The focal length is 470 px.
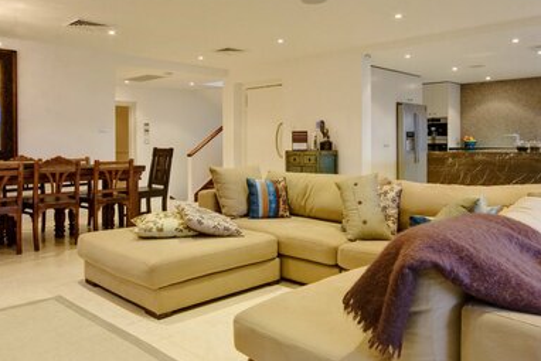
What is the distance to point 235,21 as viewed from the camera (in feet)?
17.4

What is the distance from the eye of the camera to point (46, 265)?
420 centimetres

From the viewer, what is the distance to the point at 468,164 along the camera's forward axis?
576 cm

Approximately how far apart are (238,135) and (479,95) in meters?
5.23

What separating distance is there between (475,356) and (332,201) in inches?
101

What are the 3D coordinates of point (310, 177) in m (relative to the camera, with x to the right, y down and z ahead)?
(0.36, -0.03, 4.12)

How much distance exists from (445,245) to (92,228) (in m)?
4.74

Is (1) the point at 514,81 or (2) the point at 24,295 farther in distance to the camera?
(1) the point at 514,81

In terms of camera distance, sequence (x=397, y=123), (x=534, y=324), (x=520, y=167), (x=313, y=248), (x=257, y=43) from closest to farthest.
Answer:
(x=534, y=324) < (x=313, y=248) < (x=520, y=167) < (x=257, y=43) < (x=397, y=123)

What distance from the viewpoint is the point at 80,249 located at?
11.5 ft

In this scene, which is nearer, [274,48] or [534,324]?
[534,324]

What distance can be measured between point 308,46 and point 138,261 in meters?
4.62

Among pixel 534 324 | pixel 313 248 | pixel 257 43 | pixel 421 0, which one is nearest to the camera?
pixel 534 324

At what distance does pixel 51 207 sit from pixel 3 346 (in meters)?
2.37

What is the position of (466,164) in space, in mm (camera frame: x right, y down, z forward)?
(2460, -199, 5768)

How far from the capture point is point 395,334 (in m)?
1.32

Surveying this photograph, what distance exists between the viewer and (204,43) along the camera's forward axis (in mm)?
6498

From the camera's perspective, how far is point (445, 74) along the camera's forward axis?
8.59 metres

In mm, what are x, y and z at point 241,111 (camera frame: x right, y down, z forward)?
(-537, -1310, 8722)

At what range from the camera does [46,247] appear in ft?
16.2

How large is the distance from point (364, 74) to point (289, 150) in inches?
66.5

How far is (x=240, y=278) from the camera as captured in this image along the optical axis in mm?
3295

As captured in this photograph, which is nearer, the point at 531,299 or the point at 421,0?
the point at 531,299
